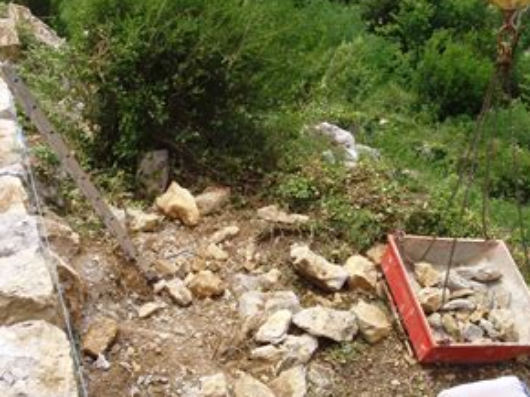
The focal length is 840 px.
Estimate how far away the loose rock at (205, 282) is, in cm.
483.2
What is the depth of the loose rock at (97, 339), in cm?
423.0
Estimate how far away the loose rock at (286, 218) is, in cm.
532.0
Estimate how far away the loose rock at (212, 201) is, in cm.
555.1
